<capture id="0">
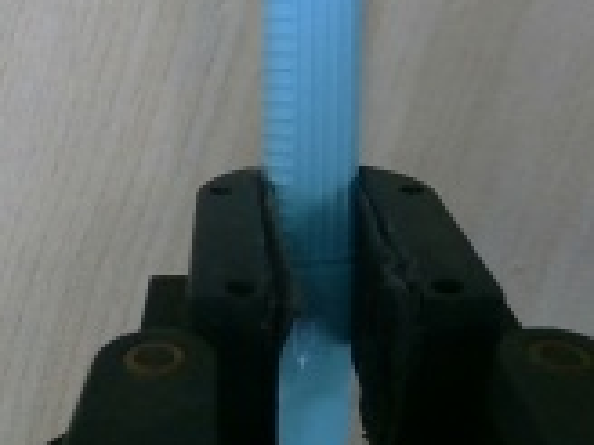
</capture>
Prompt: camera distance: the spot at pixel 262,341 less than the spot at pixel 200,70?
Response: yep

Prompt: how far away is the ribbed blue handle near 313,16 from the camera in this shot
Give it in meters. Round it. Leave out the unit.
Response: 0.09

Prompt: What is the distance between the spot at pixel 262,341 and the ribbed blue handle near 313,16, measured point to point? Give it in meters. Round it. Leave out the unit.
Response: 0.04

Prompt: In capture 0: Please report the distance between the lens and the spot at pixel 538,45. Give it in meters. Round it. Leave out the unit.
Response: 0.12

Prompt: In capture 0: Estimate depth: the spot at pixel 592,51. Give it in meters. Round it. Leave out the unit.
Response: 0.12

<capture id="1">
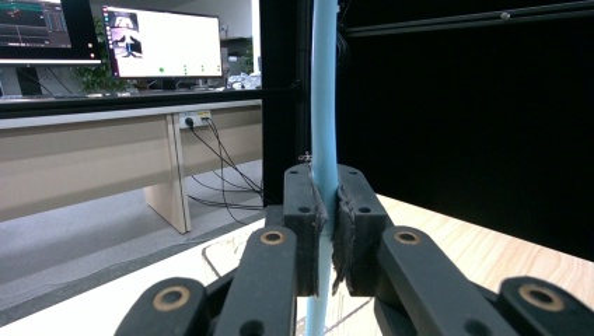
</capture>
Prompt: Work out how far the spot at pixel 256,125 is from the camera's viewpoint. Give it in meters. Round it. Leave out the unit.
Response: 1.89

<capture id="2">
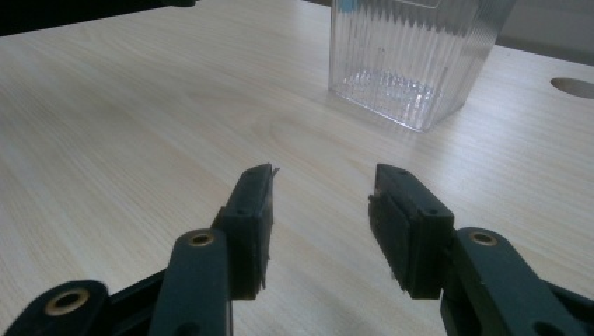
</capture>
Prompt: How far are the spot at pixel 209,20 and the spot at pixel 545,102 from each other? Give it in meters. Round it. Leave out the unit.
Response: 0.41

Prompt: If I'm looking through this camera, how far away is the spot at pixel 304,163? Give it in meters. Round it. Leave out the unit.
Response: 0.20

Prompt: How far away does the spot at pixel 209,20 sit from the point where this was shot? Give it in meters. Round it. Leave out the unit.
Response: 0.43

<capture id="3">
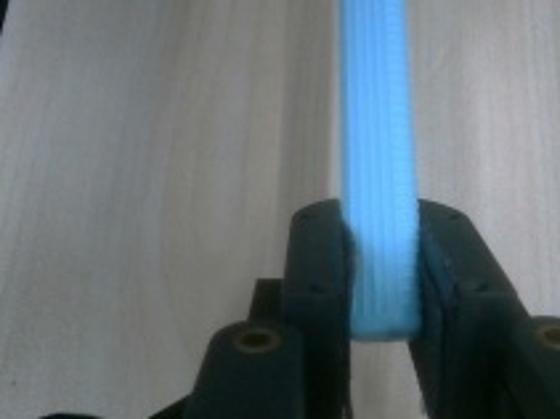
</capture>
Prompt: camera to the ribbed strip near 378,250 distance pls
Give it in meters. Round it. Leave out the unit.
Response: 0.09

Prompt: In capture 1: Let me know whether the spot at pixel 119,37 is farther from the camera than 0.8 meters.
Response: yep

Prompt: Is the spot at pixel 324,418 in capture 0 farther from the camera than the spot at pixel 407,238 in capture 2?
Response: yep

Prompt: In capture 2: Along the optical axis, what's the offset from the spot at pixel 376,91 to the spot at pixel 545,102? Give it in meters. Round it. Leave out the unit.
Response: 0.04

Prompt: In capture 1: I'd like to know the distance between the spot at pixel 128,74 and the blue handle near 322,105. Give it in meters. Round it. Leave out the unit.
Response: 1.83

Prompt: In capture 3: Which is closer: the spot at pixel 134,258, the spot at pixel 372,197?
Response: spot at pixel 372,197

